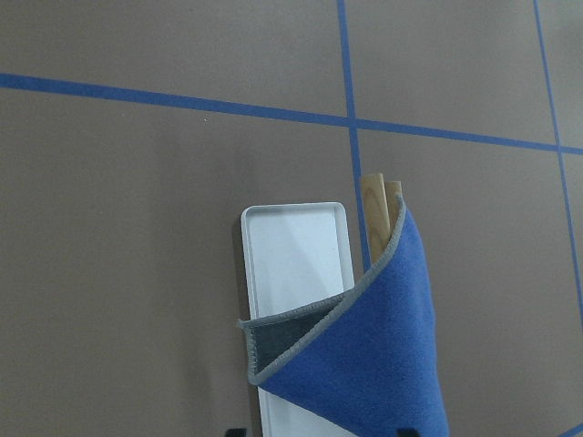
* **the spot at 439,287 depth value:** 47.4 cm
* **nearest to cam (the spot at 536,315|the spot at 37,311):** The spot at 37,311
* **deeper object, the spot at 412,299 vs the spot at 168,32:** The spot at 168,32
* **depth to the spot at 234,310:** 34.7 cm
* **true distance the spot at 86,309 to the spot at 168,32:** 22.6 cm
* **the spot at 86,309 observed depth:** 29.2 cm
